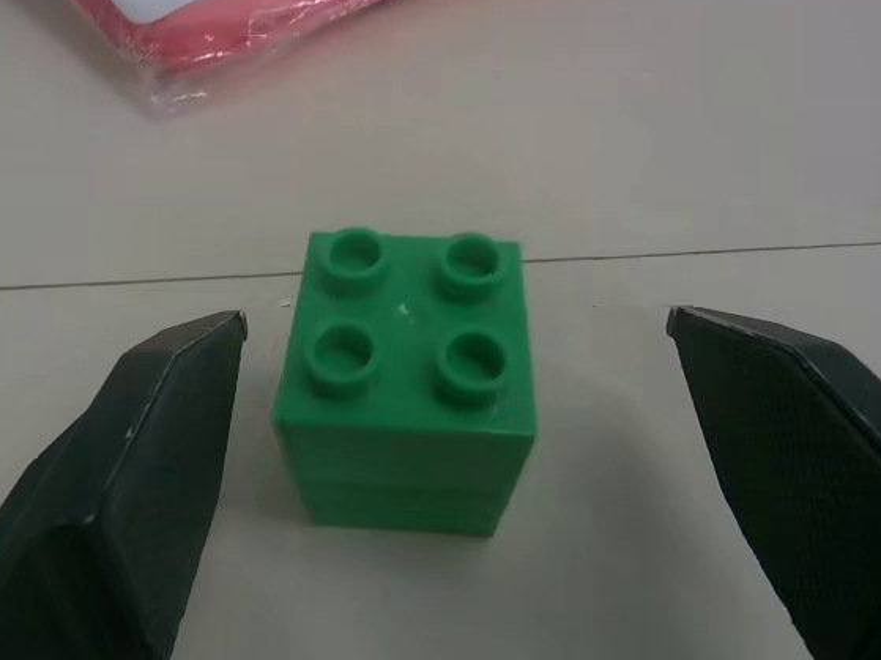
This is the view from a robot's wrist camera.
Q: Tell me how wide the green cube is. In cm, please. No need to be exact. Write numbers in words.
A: three centimetres
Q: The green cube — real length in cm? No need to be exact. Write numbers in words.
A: five centimetres
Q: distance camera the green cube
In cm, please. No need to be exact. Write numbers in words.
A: eight centimetres
